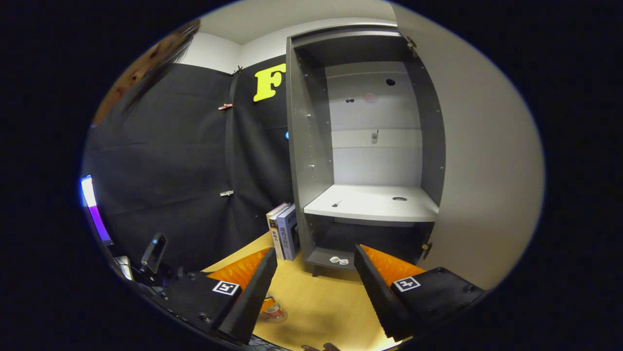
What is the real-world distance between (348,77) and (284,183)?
71.5cm

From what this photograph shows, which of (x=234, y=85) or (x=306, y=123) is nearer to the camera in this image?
(x=306, y=123)

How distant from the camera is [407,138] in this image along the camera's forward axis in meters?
0.489

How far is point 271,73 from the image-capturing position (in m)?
0.802

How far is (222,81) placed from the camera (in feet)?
2.742

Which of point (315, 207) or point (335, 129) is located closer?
point (315, 207)

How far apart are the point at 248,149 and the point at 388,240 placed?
92.8cm

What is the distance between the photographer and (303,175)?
405 mm

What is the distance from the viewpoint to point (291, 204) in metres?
0.673

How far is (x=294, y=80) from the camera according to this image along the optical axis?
13.60 inches

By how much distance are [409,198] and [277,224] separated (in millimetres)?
460

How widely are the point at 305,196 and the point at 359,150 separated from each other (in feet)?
1.036

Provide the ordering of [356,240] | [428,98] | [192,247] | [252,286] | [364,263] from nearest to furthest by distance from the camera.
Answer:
1. [252,286]
2. [364,263]
3. [428,98]
4. [356,240]
5. [192,247]

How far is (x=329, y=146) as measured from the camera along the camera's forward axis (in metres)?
0.584

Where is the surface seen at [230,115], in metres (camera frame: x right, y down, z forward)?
(-0.592, -0.516, 0.923)

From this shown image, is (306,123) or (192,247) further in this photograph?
(192,247)

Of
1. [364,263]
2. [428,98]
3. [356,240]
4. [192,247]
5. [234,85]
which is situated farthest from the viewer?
[234,85]

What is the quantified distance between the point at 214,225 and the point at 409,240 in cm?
113.8

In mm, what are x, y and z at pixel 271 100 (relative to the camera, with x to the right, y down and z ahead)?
(-254, -551, 832)

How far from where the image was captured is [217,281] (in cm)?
6.4

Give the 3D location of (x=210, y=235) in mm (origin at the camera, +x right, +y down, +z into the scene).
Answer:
(-722, 454, 858)

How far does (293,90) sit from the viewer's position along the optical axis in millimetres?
344

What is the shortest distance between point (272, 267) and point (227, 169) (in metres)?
1.050
